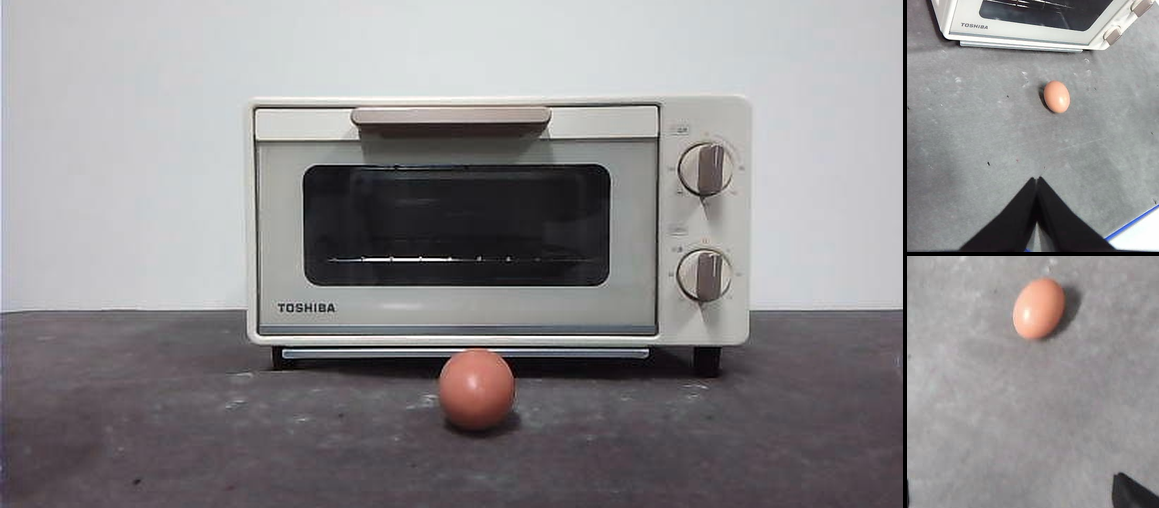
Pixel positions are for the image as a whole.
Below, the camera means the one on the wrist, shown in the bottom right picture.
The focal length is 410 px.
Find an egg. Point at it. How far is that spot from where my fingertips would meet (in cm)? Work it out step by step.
Where the fingertips would meet: pixel (1013, 487), depth ≈ 12.3 cm
Egg: pixel (1038, 307), depth ≈ 36.1 cm
Ahead = object depth - fingertip depth = 36.1 - 12.3 = 23.8 cm
Right of the fingertips ≈ 2.4 cm
Down from the fingertips ≈ -10.1 cm
Total distance = sqrt(ahead^2 + right^2 + down^2) = sqrt(23.8^2 + 2.4^2 + (-10.1)^2) = 26.0 cm
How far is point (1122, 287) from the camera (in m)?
0.37
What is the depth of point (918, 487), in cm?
38.8
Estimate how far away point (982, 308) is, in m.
0.45
